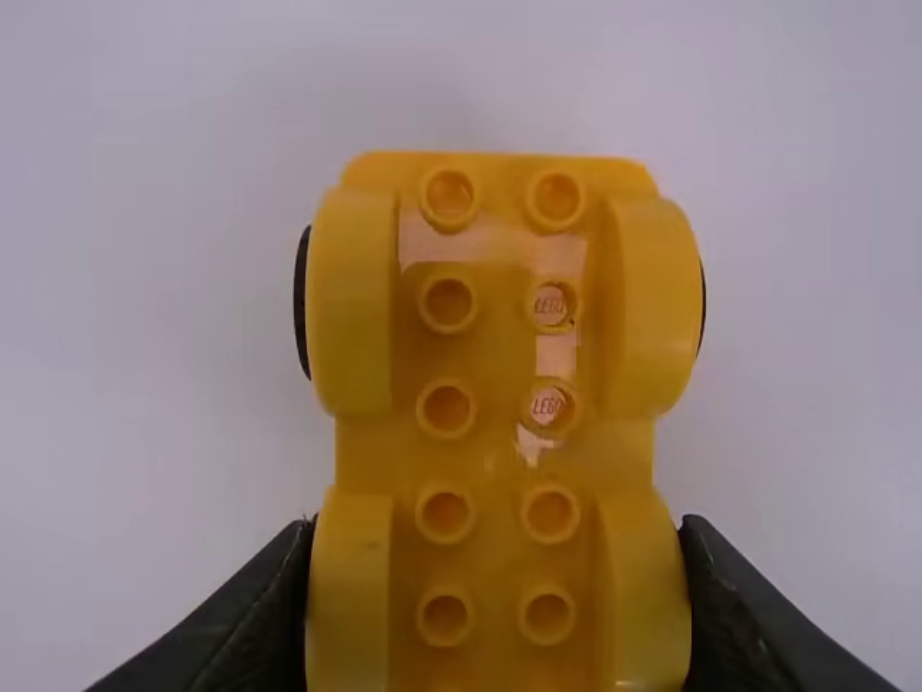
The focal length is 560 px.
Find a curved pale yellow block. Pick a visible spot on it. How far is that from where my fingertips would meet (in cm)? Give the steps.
Where the fingertips would meet: pixel (476, 555), depth ~ 9.5 cm
Curved pale yellow block: pixel (353, 234), depth ~ 8.0 cm
Ahead = object depth - fingertip depth = 8.0 - 9.5 = -1.5 cm
Right of the fingertips ~ -1.7 cm
Down from the fingertips ~ -5.1 cm
Straight-line distance = sqrt(ahead**2 + right**2 + down**2) = sqrt((-1.5)**2 + (-1.7)**2 + (-5.1)**2) = 5.6 cm
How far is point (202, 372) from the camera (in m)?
0.15
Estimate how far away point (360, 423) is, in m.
0.09
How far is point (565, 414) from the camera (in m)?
0.09
